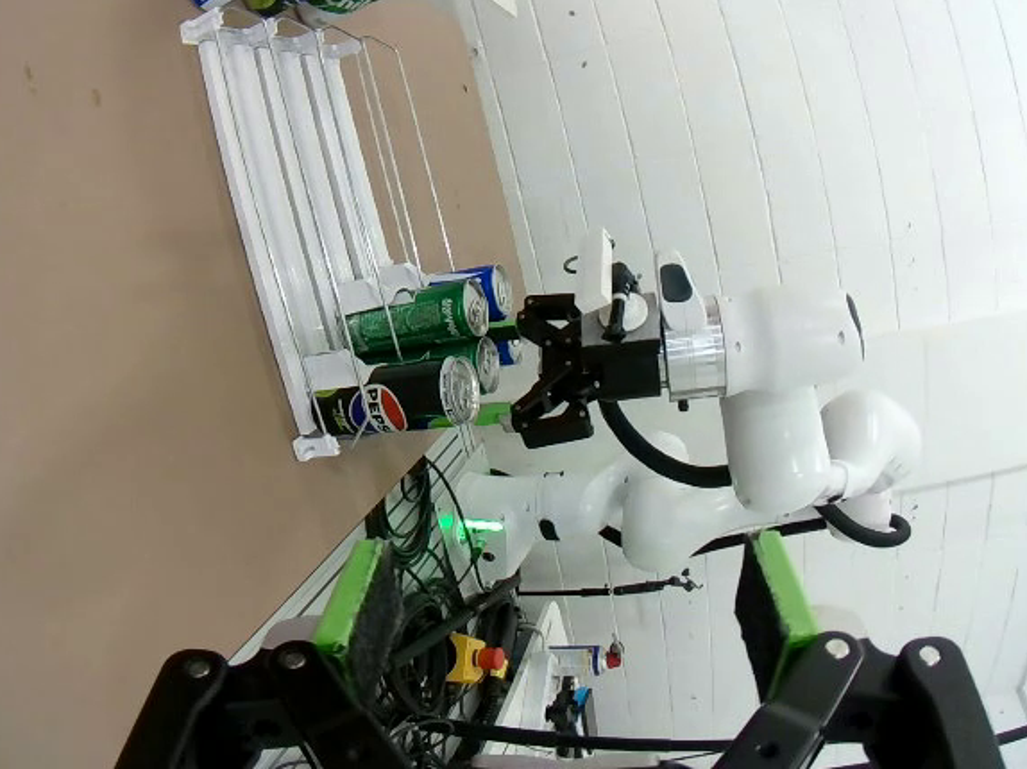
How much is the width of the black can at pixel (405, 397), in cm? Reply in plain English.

Width-wise, the black can at pixel (405, 397) comes in at 5.0 cm.

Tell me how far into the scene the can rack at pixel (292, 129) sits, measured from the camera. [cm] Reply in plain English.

From the viewpoint of this photo, the can rack at pixel (292, 129) is 56.6 cm away.

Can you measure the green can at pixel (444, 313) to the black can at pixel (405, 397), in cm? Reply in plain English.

The real-world distance between the green can at pixel (444, 313) and the black can at pixel (405, 397) is approximately 8.7 cm.

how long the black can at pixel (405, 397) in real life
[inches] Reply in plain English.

At its longest, the black can at pixel (405, 397) measures roughly 5.3 in.

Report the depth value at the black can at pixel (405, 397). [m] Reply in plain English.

In this image, the depth of the black can at pixel (405, 397) is roughly 0.494 m.

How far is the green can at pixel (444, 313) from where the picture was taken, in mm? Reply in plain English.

The distance from the camera to the green can at pixel (444, 313) is 543 mm.

